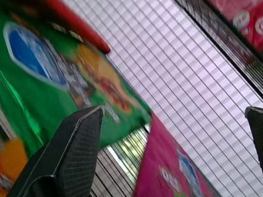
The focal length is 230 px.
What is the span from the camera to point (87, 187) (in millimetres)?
81

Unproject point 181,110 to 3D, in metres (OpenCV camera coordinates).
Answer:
(0.177, 0.041, 0.804)

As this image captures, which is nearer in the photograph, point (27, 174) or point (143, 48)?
point (27, 174)

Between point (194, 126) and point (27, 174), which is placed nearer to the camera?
point (27, 174)

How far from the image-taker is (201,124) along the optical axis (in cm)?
79.0

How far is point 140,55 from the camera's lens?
0.832m

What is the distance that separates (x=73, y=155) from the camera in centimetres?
7.0

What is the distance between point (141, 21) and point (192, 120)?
15.97 inches

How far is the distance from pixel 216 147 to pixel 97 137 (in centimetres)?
76.0

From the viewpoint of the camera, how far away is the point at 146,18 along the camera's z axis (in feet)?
2.713

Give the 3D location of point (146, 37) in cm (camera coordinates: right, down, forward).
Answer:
(5.5, -22.5, 82.7)

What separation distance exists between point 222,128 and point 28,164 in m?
0.793

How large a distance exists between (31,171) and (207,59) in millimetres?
791

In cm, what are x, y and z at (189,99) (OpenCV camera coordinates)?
(20.5, 0.2, 80.0)

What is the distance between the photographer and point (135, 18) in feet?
2.738

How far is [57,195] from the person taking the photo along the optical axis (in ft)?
0.202

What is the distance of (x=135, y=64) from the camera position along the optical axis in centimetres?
83.5

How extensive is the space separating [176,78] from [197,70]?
8.0cm

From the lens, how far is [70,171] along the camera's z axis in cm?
6.7

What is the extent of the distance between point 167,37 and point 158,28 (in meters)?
0.048
